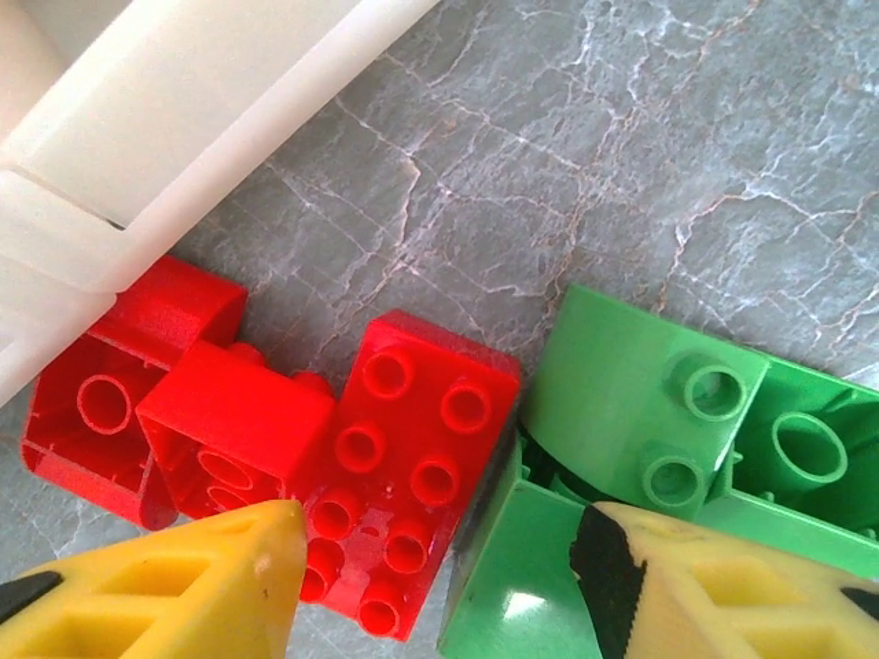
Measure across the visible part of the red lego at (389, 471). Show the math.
True size ≈ 2.9 cm
Edges: (331, 445), (466, 506)
Size in pixels = √((466 − 331)² + (506 − 445)²) = 148 px
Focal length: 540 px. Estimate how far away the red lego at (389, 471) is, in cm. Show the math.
Depth = focal length × true size ÷ size in pixels = 540 × 2.9 ÷ 148 = 10.6 cm
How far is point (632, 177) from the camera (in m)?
0.111
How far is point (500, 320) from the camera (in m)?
0.120
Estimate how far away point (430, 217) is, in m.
0.119
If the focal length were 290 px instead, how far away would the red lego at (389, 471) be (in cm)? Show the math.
Depth = focal length × true size ÷ size in pixels = 290 × 2.9 ÷ 148 = 5.7 cm
